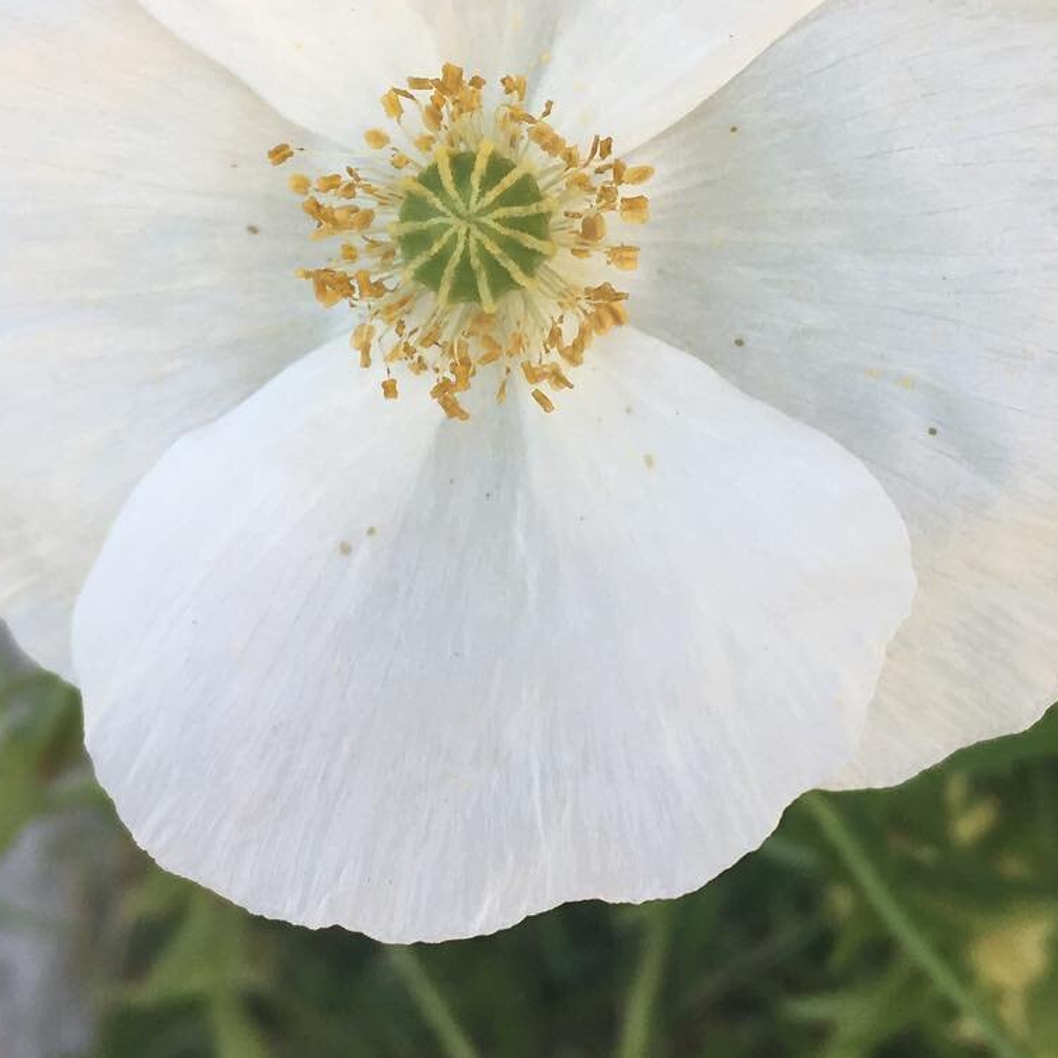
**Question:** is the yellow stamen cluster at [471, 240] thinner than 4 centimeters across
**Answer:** Yes

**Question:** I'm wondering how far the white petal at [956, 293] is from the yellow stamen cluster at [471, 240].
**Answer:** Around 2.8 centimeters.

